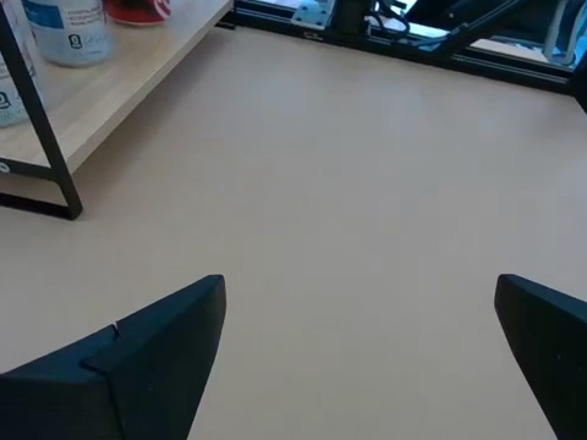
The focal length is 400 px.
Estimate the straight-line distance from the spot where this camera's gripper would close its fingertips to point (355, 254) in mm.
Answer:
201

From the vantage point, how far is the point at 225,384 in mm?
224

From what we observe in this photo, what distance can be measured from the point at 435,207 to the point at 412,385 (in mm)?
180

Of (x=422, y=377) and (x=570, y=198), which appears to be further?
(x=570, y=198)

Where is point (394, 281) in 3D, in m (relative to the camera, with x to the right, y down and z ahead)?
(0.076, 0.046, 0.291)

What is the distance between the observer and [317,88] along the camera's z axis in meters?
0.500

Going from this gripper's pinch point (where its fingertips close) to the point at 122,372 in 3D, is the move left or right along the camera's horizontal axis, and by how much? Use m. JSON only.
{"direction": "left", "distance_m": 0.046}

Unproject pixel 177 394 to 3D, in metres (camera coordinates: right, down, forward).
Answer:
(-0.023, 0.035, 0.081)

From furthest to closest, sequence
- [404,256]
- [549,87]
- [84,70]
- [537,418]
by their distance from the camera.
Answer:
[549,87] > [84,70] > [404,256] > [537,418]

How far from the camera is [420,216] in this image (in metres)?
0.347

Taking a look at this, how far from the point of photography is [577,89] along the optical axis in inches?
23.22

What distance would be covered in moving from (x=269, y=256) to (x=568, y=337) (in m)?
0.233

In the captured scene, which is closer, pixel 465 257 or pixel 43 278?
pixel 43 278

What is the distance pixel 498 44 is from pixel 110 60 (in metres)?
0.593

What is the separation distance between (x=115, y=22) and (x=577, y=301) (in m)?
0.475

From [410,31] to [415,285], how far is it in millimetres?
483

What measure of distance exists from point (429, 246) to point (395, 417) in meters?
0.149

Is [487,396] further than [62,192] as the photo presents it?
No

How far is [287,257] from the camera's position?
0.975 feet

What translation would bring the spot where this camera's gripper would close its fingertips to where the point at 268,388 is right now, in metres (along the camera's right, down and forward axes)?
(-0.033, 0.075, 0.116)

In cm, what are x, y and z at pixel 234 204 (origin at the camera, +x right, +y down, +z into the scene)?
(-4.8, -1.3, 33.1)

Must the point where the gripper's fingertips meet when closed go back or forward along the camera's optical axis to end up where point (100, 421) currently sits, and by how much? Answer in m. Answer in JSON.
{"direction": "back", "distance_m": 0.049}

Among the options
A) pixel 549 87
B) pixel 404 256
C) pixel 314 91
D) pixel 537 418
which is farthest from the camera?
pixel 549 87

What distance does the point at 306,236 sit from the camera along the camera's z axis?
315mm

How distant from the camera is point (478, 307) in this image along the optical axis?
28.1 cm

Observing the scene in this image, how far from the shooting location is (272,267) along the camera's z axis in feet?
0.946

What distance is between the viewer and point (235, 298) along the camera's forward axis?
0.872 feet
